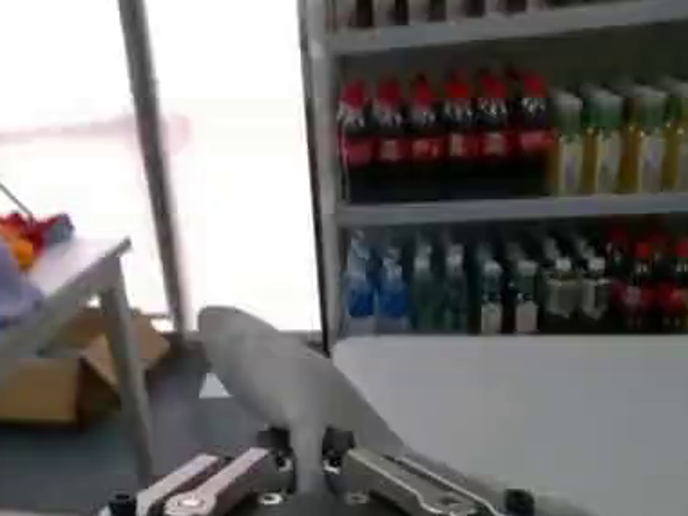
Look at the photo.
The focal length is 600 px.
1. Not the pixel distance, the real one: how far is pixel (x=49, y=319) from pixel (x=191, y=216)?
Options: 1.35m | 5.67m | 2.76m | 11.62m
1.35m
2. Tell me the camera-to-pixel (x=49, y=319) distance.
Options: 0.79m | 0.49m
0.79m
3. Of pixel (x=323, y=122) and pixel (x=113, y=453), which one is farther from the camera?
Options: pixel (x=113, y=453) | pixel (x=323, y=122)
pixel (x=113, y=453)
